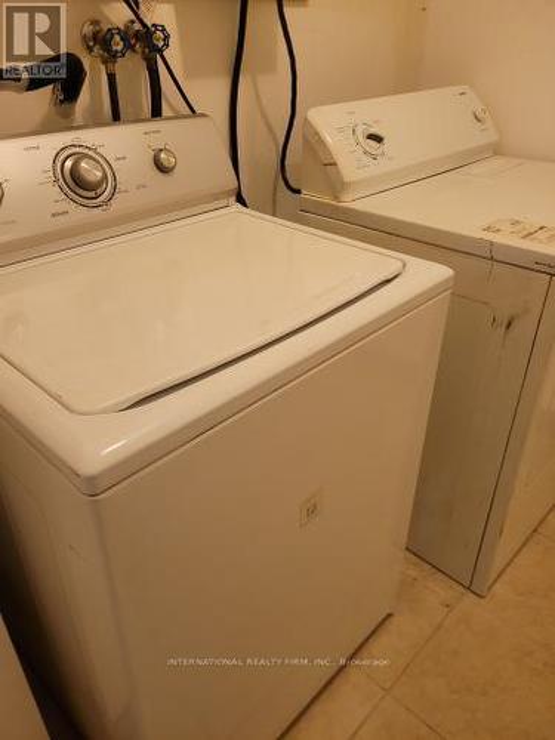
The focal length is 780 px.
Looking at the control dial knob located at <85, 175>, how wide is it (meters)? No need to be exact.
0.1 metres.
How far away from the viewer does the dryer control panel located at <392, 141> sit?
a. 3.4 metres b. 6.1 metres c. 1.9 metres
c.
